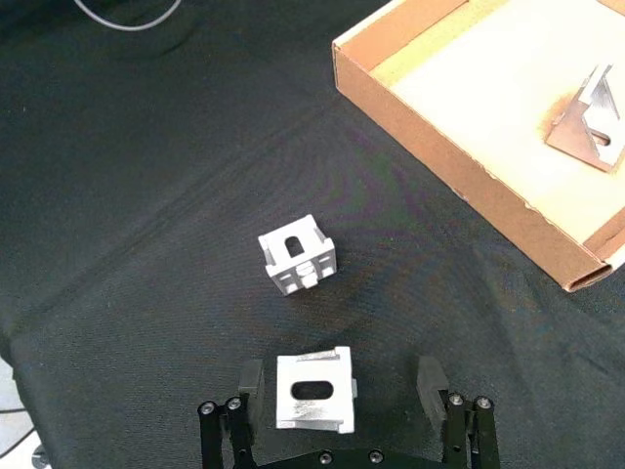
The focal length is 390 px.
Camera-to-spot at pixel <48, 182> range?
27.1 centimeters
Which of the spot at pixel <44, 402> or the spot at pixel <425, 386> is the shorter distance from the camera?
the spot at pixel <425, 386>
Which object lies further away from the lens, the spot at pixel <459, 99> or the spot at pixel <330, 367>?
the spot at pixel <459, 99>
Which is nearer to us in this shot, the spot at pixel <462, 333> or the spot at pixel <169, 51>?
the spot at pixel <462, 333>
